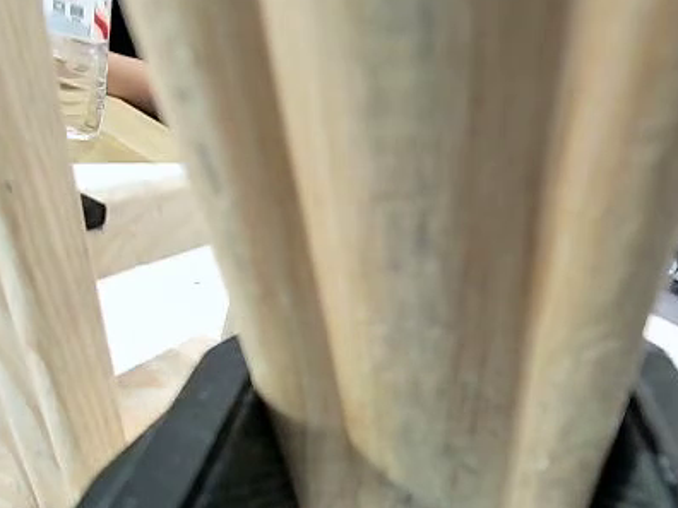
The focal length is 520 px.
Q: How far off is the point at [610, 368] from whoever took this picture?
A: 52 mm.
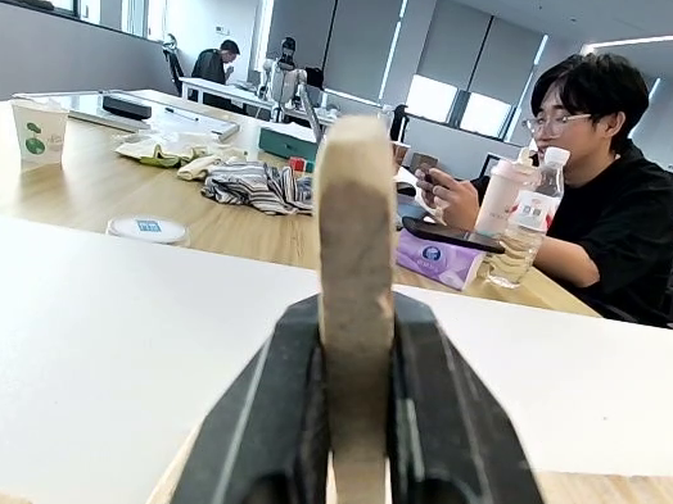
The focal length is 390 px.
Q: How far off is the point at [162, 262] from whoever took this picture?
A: 404 mm.
